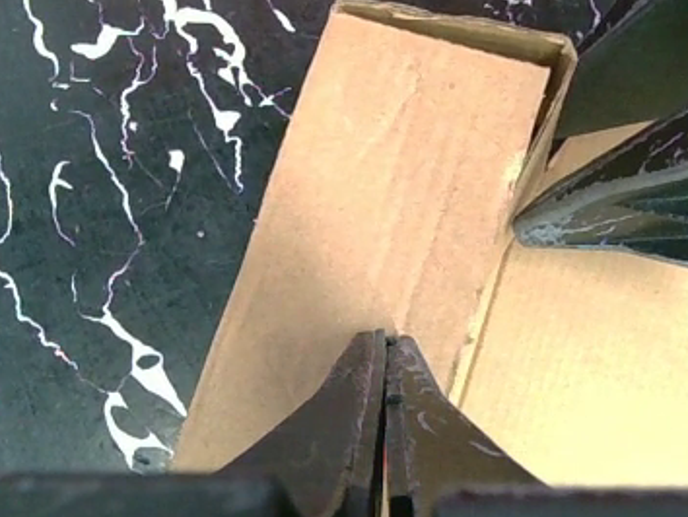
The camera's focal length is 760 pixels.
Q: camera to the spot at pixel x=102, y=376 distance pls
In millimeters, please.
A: 245 mm
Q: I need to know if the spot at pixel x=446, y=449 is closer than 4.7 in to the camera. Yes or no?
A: yes
